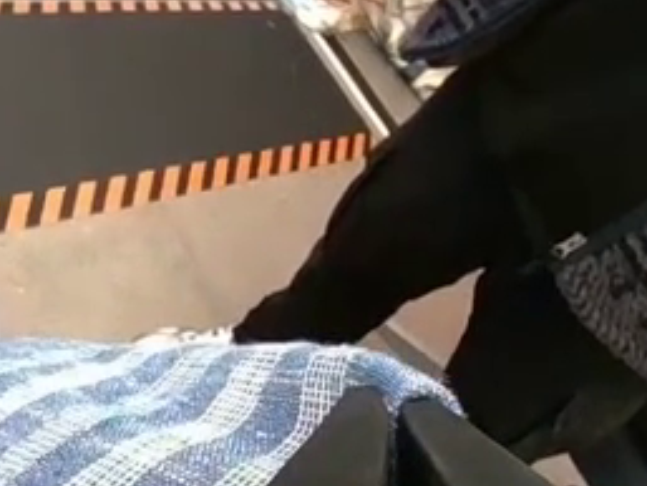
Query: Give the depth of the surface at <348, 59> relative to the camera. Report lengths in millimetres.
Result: Depth: 2236 mm.
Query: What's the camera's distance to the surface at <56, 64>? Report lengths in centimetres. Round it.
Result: 161 cm, roughly.
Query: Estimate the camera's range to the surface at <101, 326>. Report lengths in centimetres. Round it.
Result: The camera is 137 cm from the surface at <101, 326>.
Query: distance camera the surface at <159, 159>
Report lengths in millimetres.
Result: About 1631 mm from the camera.
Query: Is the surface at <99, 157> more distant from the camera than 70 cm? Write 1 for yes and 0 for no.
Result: 1
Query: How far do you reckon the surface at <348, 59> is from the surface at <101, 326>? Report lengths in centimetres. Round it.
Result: Around 116 cm, point to point.
